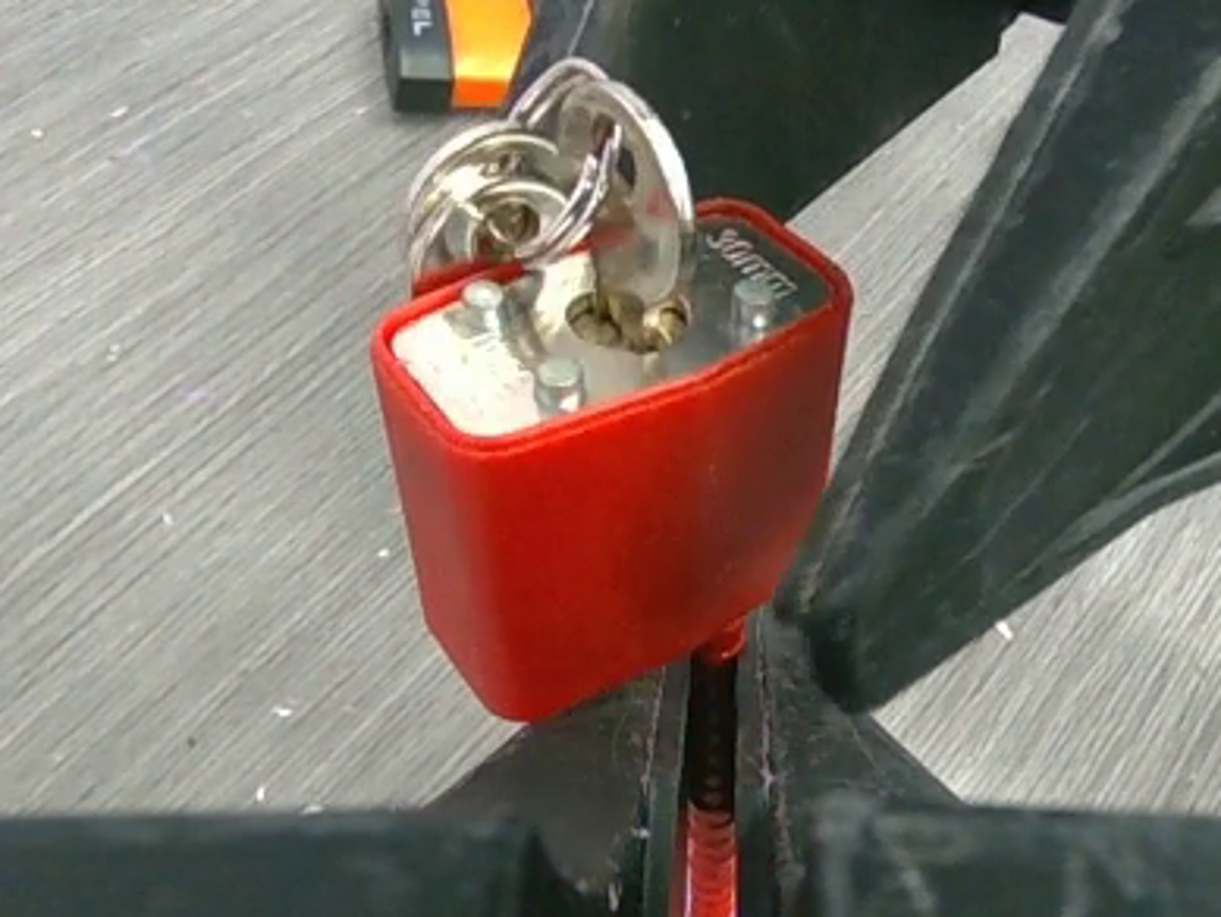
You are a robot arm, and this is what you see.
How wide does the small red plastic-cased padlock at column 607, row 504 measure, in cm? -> 3.5
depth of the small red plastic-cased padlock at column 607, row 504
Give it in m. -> 0.088
